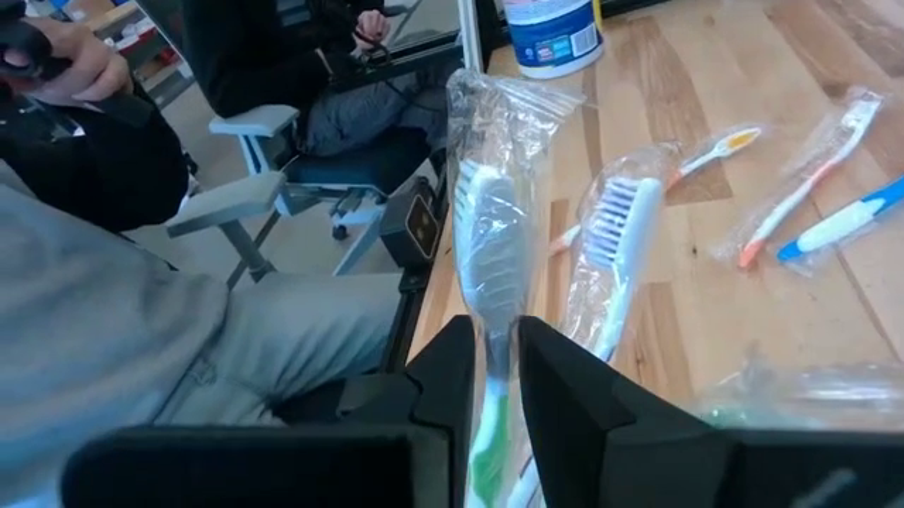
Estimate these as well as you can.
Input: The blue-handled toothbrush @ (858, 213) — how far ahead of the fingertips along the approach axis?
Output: ~0.177 m
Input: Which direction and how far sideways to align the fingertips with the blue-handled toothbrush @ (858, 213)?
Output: 0.239 m to the right
